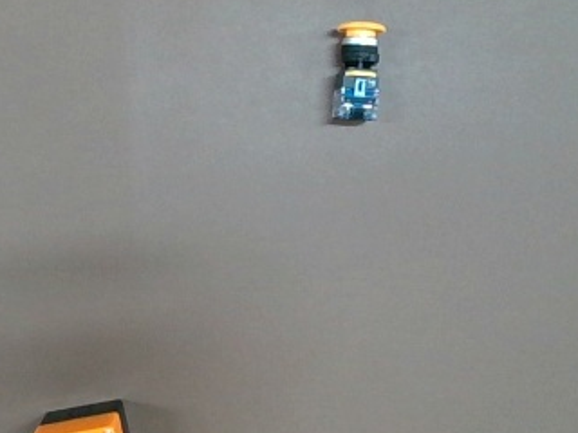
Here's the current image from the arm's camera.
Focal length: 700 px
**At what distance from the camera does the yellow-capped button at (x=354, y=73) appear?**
Roughly 56.3 cm

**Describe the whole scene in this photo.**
A plain grey surface fills most of the view. A push button switch with an orange-yellow cap lies near the top, and an orange and black object is partly visible at the bottom left corner. The rest of the surface is empty.

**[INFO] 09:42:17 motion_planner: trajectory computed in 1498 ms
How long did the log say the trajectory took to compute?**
The log says the trajectory was computed in 1498 ms.

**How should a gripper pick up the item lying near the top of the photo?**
Close the gripper gently across the sides of its body, avoiding pressing on the cap.

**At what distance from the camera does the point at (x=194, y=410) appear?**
Roughly 61.3 cm

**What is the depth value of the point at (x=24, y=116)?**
Roughly 57.0 cm

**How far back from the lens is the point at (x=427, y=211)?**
Roughly 61.6 cm

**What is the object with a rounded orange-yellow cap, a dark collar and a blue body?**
It looks like an industrial push button switch with a mushroom-style head.

